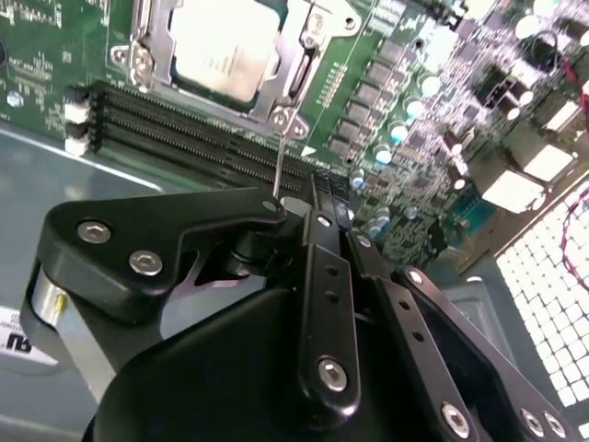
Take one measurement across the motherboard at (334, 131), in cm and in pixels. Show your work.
Actual span ≈ 25.8 cm
Edges: (33, 131), (511, 131)
Span in the image = 511 − 33 = 478 px
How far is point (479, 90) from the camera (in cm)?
17.1
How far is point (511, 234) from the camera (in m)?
0.183
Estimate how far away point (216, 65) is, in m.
0.166
